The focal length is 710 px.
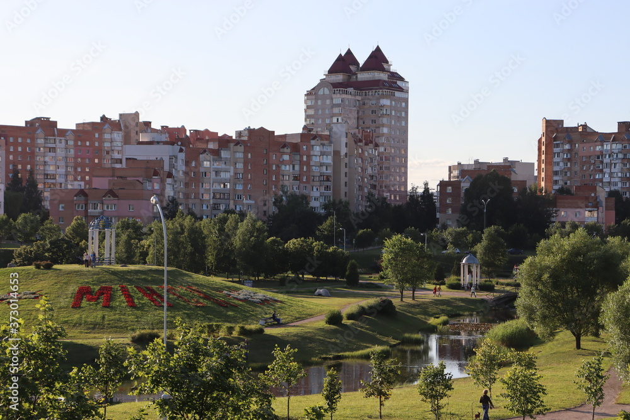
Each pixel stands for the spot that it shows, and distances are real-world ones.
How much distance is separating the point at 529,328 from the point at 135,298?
30179 mm

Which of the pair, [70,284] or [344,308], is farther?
[344,308]

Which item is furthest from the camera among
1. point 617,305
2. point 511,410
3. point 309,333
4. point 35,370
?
point 309,333

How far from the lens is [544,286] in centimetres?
4859

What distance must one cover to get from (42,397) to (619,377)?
25.5 meters

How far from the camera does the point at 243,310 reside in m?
56.2

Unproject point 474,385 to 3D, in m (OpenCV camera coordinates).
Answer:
(8.32, 9.20, 37.16)

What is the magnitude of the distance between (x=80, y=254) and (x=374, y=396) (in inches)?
2104

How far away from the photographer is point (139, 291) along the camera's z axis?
53656 millimetres

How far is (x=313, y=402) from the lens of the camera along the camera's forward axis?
108 feet

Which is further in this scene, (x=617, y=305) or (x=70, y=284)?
(x=70, y=284)

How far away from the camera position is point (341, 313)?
58.0 meters

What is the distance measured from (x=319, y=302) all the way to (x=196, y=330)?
48.3m

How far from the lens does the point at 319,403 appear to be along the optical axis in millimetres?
31938

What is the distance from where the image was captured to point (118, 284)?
54.2 meters

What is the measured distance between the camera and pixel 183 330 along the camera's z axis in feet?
61.5

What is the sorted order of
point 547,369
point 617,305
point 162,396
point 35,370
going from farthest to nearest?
point 547,369 → point 617,305 → point 162,396 → point 35,370

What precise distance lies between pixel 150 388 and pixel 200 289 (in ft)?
138

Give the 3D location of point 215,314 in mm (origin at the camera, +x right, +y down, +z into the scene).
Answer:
(-7459, 7861, 53375)

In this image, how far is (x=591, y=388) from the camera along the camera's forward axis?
90.9 ft

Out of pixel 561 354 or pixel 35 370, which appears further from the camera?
pixel 561 354

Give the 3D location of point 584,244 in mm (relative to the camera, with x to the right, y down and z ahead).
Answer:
(19012, 2402, 50125)

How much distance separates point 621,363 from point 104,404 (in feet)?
76.5
